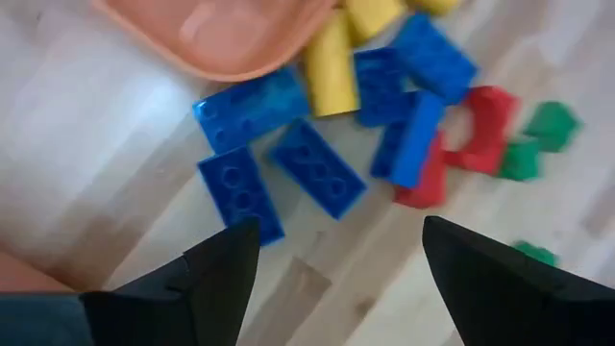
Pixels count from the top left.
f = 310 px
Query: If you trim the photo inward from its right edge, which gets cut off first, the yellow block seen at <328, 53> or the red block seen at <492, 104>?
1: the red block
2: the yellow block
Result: 1
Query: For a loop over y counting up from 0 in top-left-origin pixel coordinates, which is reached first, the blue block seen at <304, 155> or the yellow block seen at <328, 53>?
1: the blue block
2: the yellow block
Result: 2
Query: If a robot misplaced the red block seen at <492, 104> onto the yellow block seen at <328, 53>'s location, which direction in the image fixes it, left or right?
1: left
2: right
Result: 2
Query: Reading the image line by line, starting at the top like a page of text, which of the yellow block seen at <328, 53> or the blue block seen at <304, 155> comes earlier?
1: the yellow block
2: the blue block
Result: 1
